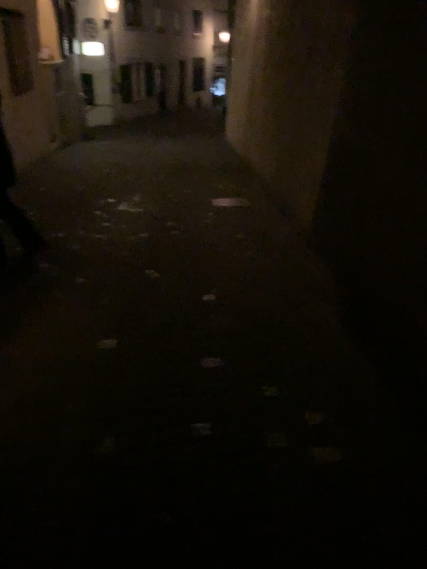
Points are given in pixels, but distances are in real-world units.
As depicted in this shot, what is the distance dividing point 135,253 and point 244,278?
116 cm

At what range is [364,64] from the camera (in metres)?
2.78

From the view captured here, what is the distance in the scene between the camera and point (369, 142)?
251 cm

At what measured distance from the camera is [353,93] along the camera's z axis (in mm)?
3023

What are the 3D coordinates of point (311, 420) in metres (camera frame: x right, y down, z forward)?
(0.43, 0.62, 2.05)

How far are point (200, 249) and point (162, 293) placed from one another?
109 cm

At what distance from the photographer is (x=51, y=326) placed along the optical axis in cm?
293

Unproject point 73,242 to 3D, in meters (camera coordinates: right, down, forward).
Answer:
(-1.36, -0.35, 4.62)

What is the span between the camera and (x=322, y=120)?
13.1 feet

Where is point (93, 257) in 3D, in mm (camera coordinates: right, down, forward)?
(-1059, -182, 4203)

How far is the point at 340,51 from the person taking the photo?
350 cm

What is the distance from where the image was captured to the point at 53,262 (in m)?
4.03

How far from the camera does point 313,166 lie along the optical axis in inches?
162

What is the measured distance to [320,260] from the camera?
388 cm
